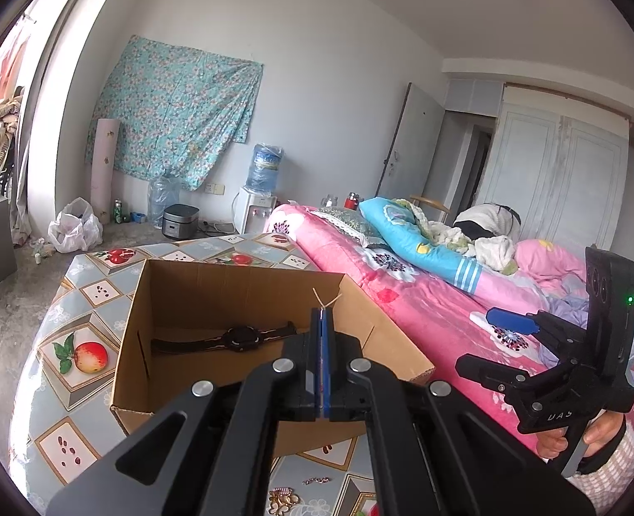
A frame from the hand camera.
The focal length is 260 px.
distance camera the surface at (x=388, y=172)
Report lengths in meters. About 2.67m.
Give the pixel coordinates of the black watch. (x=240, y=336)
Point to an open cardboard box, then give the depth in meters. (x=128, y=363), 0.15m
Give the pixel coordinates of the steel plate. No steel plate in view.
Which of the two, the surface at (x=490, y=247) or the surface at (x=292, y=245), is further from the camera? The surface at (x=490, y=247).
